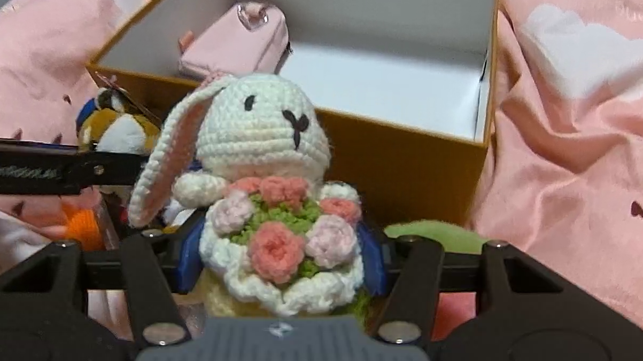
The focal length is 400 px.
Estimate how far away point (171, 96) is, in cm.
26.4
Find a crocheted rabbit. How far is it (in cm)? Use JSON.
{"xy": [268, 132], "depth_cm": 14.1}
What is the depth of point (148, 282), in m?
0.073
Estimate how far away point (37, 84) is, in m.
0.326
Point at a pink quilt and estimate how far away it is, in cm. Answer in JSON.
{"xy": [599, 84], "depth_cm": 24.1}
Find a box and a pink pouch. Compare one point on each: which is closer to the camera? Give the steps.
Box: at (401, 162), depth ≈ 20.5 cm
Pink pouch: at (236, 47), depth ≈ 39.7 cm
Depths: 20.5 < 39.7
Closer to the camera: box
